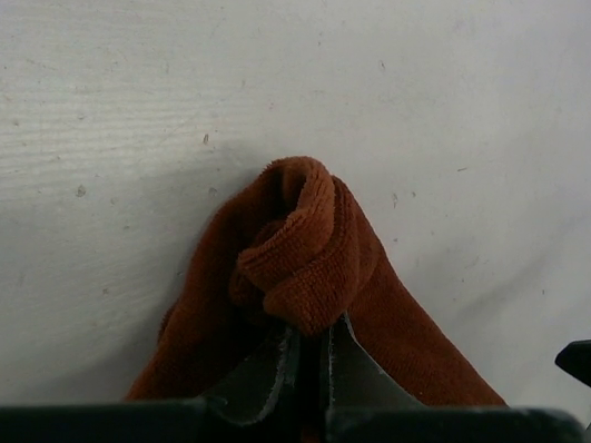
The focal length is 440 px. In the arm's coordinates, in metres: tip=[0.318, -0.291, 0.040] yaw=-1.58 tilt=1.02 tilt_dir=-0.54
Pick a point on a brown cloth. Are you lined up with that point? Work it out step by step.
Brown cloth: at (293, 253)
Going straight down, the gripper lands at: (270, 300)
Gap right in the image ≈ -0.024 m (measured parallel to the ground, though from here the point appears right of the landing spot)
Gap up in the image ≈ 0.021 m
Image right, in the arm's axes = (cos(yaw), sin(yaw)) = (cos(-1.58), sin(-1.58)) = (-0.009, -1.000)
Image up, in the arm's axes = (-sin(yaw), cos(yaw)) = (1.000, -0.009)
Move = gap right × image right + gap up × image up = -0.024 × (-0.009, -1.000) + 0.021 × (1.000, -0.009) = (0.021, 0.024) m
Goal = tip + move = (0.318, -0.291) + (0.021, 0.024) = (0.339, -0.267) m
Distance to move = √(0.021² + 0.024²) = 0.032 m
Lined up (within 0.02 m)? 0.032 ≥ 0.02, so no
